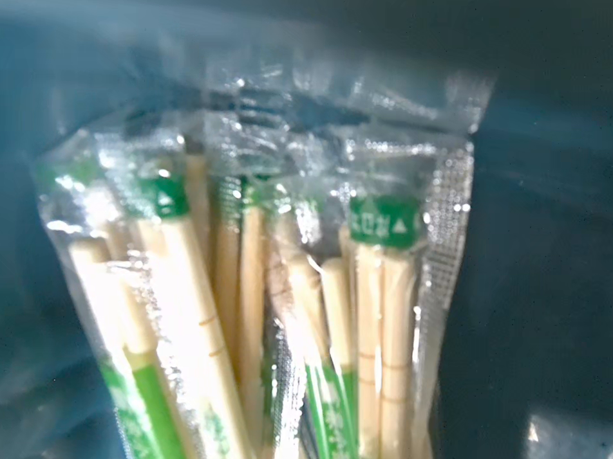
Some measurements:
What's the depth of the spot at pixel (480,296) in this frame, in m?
0.080 metres
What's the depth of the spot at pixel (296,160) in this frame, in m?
0.079 metres
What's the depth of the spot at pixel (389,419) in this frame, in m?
0.081 metres
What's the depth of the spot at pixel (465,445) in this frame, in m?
0.087 metres
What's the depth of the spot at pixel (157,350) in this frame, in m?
0.084 metres
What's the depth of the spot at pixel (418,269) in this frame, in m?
0.078 metres
